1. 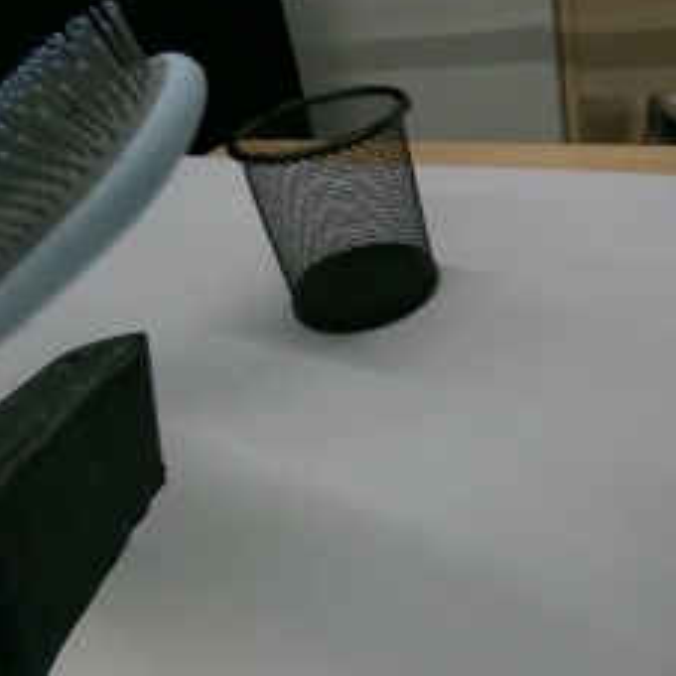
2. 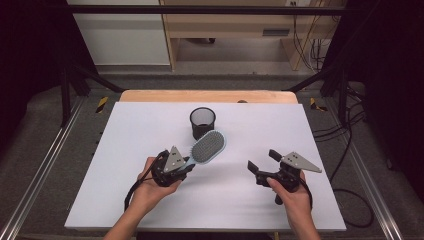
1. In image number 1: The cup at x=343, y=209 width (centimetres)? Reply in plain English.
I'd put it at 7.5 cm.
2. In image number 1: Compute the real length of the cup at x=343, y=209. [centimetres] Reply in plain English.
About 12.6 cm.
